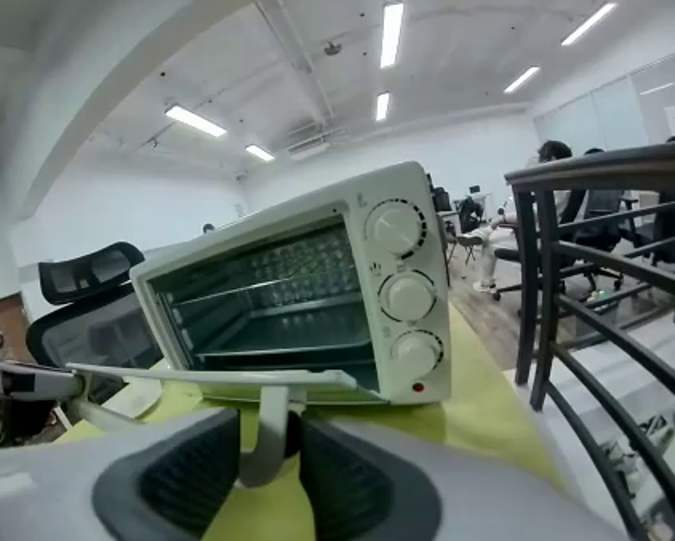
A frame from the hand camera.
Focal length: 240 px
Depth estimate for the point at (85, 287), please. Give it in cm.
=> 46.5 cm or so.
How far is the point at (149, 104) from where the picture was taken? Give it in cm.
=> Its depth is about 218.8 cm.
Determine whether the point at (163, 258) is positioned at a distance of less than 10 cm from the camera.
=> nope
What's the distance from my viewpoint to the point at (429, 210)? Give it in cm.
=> Looks like 21.3 cm.
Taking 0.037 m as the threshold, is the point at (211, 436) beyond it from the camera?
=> yep
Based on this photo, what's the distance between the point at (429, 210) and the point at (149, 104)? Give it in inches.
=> The distance is about 148.8 in.
